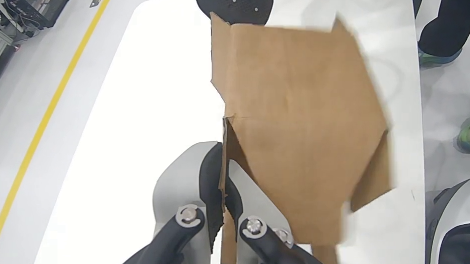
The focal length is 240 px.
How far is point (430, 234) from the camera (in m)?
0.609
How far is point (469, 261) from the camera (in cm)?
54.2
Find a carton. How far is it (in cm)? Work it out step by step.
Pixel: (305, 123)
Edge pixels: (223, 143), (387, 135)
Apparent size = sqrt((387 - 223)^2 + (143 - 135)^2) = 164 px
Real size ≈ 8.7 cm
Depth = focal length * real size / apparent size = 240 * 8.7 / 164 = 12.7 cm
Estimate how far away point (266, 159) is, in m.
0.126
